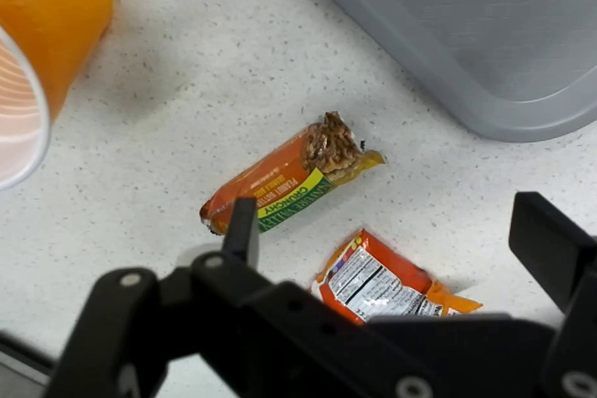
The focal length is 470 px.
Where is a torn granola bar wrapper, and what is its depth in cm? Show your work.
Pixel: (319, 161)
Edges: (271, 152), (304, 208)
Apparent size = sqrt((304 - 271)^2 + (208 - 152)^2) = 65 px
Physical size ≈ 4.2 cm
Distance = focal length * physical size / apparent size = 470 * 4.2 / 65 = 30.4 cm
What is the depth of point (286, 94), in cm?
29.1
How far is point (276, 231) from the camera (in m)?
0.36
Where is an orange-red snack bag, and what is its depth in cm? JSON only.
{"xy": [371, 283], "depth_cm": 34.8}
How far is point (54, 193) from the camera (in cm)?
34.4
